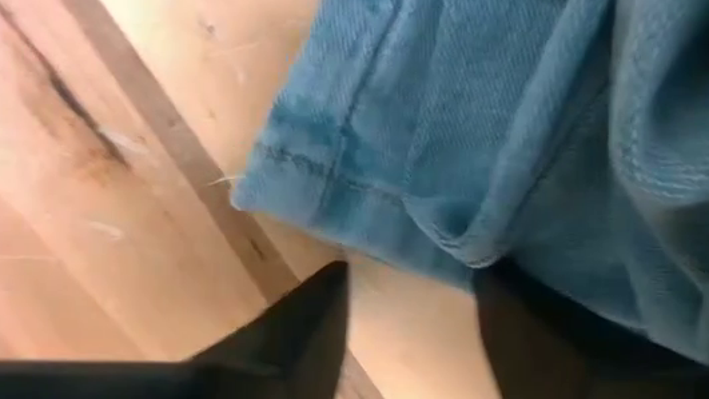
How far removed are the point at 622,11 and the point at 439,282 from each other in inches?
2.60

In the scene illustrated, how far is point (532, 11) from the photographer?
0.266 feet

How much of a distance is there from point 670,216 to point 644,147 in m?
0.014

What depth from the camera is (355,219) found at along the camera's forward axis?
98mm

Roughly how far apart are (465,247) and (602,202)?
3.0 cm

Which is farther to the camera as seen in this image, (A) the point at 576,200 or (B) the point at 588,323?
(A) the point at 576,200

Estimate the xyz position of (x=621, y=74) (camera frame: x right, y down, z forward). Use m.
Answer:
(0.045, -0.021, 0.070)

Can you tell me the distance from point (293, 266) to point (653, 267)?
0.267 ft

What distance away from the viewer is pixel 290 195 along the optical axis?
3.79 inches

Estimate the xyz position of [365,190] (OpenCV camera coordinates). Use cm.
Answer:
(0.3, -0.2, 9.7)

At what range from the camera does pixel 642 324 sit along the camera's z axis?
0.286ft

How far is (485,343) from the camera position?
0.312ft

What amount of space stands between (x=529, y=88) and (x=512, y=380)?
5.7cm

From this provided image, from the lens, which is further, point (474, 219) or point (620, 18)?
point (474, 219)

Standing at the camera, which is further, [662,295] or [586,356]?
[662,295]

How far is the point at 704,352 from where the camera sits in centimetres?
7.7

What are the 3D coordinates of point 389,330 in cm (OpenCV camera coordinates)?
(0.9, 3.3, 10.9)

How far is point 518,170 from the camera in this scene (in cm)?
8.6

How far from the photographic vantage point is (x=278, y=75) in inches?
3.78

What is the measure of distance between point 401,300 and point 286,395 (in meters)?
0.057

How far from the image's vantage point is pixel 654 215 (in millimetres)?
75
